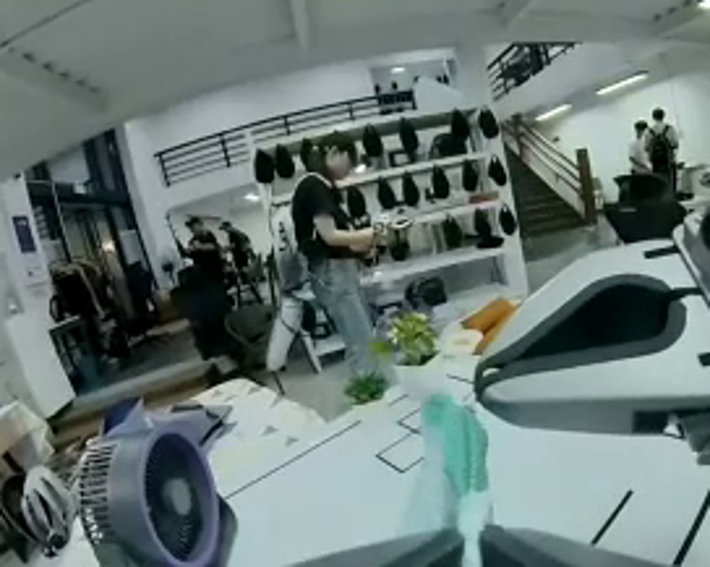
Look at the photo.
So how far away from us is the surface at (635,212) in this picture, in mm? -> The camera is 1503 millimeters from the surface at (635,212).
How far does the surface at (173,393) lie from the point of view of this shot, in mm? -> It's 3700 millimeters away.
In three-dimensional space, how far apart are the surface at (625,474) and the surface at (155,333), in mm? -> approx 6196 millimeters
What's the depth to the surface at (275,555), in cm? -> Depth: 39.1 centimeters.
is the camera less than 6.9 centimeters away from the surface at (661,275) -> nope
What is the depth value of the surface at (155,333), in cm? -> Somewhere near 563.3 centimeters.
